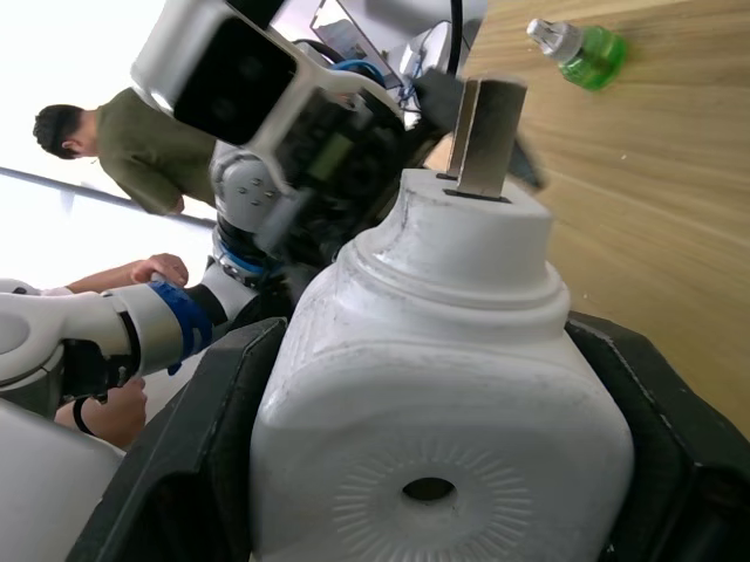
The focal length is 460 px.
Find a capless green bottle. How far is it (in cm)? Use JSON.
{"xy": [587, 53], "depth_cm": 34.5}
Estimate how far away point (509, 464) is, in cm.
6.5
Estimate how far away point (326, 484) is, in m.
0.066
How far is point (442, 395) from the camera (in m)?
0.061
